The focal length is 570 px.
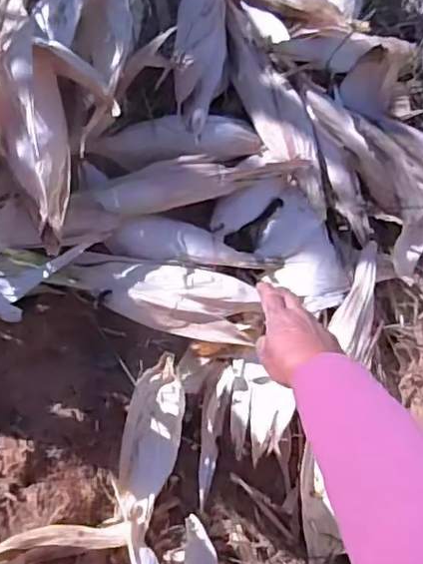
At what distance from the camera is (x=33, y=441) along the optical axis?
600 millimetres

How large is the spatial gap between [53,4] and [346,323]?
0.484m

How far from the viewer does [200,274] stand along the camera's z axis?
0.663 m

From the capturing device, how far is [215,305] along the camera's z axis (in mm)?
661

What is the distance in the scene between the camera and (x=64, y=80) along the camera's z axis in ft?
2.001

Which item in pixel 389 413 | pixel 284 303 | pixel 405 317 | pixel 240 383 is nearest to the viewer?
pixel 389 413

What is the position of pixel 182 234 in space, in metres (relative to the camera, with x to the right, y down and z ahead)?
(-0.035, -0.056, 0.665)

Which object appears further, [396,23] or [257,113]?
[396,23]

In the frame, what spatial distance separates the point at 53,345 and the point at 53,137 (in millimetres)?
236

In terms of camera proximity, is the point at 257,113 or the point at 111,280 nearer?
the point at 111,280

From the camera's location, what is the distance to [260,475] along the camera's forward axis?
0.689 m

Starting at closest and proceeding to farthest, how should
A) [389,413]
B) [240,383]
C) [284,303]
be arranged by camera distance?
[389,413], [284,303], [240,383]

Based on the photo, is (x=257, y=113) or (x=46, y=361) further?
(x=257, y=113)

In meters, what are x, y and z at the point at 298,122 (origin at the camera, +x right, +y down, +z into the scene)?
(0.101, -0.188, 0.688)

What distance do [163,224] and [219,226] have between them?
0.258 feet

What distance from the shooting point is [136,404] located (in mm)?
660

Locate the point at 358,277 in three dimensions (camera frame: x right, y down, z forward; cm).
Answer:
(17.3, -0.5, 69.6)

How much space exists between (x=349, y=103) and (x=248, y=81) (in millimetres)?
135

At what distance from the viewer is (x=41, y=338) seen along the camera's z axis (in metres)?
0.632

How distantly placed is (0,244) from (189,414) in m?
0.300

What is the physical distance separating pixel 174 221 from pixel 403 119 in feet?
1.088

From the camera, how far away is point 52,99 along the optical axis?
1.861 ft

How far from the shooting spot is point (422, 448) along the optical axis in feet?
1.285
